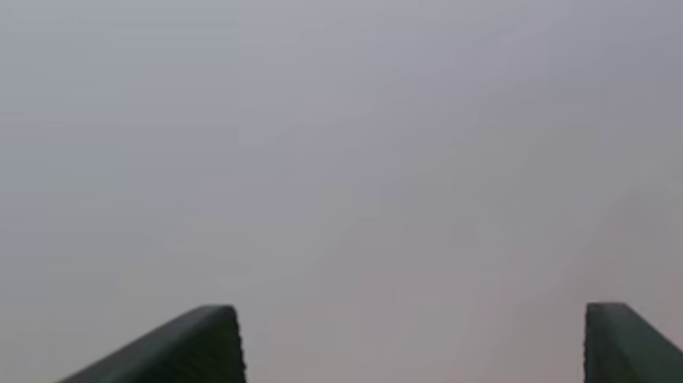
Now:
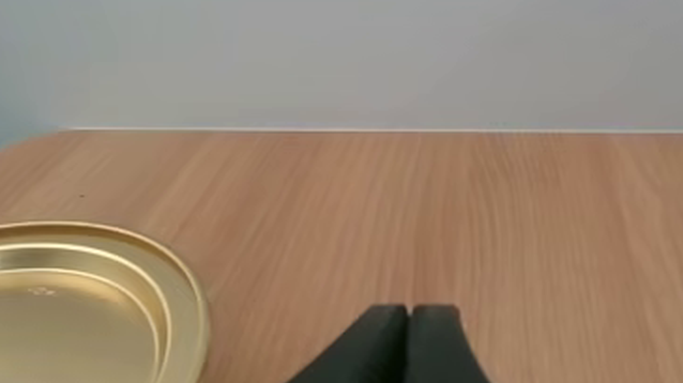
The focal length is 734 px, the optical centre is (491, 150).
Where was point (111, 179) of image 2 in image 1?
out of view
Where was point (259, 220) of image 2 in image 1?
out of view
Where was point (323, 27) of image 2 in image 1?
out of view
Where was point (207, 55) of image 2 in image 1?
out of view
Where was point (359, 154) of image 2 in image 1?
out of view
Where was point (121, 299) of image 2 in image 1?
out of view
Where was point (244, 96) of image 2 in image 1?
out of view
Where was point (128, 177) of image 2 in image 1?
out of view
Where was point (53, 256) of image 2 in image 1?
out of view
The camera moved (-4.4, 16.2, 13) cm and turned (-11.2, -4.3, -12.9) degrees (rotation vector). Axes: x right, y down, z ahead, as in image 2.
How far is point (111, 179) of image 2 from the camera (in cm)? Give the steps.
Same point in image 1: out of view, so can't triangulate
Depth ≈ 45.1 cm
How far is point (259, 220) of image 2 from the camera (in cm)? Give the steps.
Same point in image 1: out of view, so can't triangulate
Depth ≈ 41.1 cm
